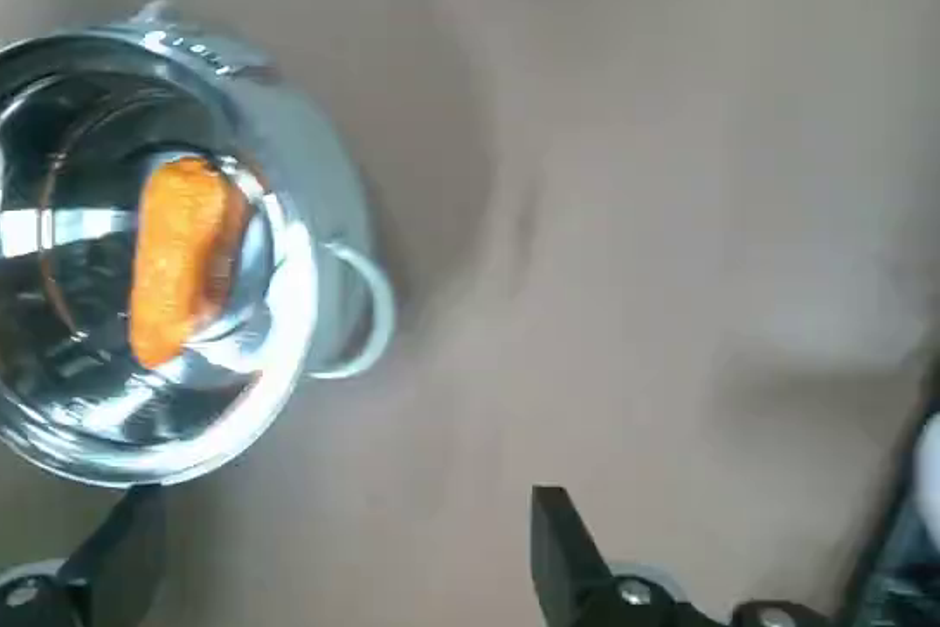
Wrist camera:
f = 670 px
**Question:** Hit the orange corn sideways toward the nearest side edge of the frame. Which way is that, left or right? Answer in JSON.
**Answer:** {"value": "left"}

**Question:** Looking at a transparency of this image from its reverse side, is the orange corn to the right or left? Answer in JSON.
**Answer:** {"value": "right"}

